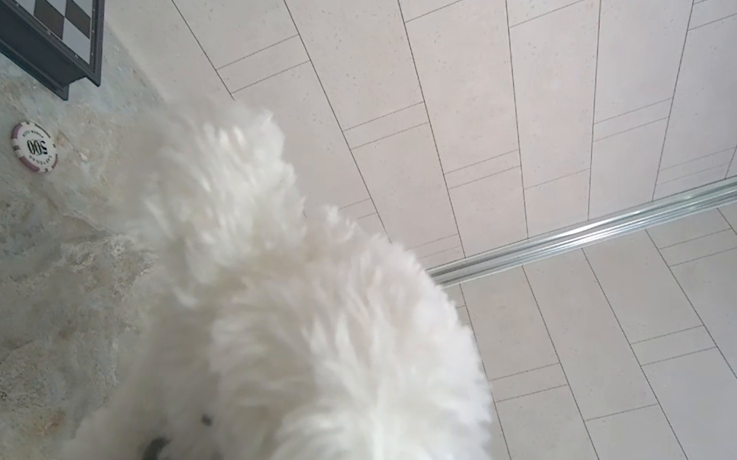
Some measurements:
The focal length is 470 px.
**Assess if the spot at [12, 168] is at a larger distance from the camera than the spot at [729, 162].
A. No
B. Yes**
A. No

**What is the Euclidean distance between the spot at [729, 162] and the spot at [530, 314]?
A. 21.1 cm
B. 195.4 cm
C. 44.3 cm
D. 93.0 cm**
C. 44.3 cm

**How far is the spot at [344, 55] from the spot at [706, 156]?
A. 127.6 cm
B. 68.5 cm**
B. 68.5 cm

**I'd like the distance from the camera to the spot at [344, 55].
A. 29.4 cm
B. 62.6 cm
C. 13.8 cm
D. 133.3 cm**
B. 62.6 cm

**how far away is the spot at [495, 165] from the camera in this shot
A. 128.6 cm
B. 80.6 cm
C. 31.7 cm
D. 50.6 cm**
B. 80.6 cm

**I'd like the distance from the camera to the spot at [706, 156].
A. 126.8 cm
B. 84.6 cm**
B. 84.6 cm

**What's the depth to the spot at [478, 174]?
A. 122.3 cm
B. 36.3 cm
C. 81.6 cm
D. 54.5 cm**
C. 81.6 cm

